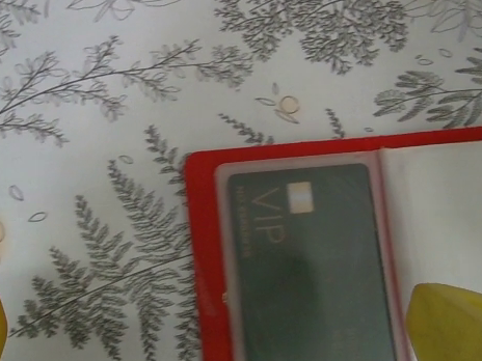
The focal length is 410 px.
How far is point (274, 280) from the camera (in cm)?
14.2
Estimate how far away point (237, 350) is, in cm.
14.2
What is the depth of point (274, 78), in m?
0.164
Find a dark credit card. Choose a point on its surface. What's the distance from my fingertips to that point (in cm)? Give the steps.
Where the fingertips would meet: pixel (205, 308), depth ≈ 9.4 cm
Dark credit card: pixel (320, 346), depth ≈ 14.0 cm
Ahead = object depth - fingertip depth = 14.0 - 9.4 = 4.6 cm
Right of the fingertips ≈ 4.1 cm
Down from the fingertips ≈ 3.1 cm
Total distance = √(ahead² + right² + down²) = √(4.6² + 4.1² + 3.1²) = 6.9 cm
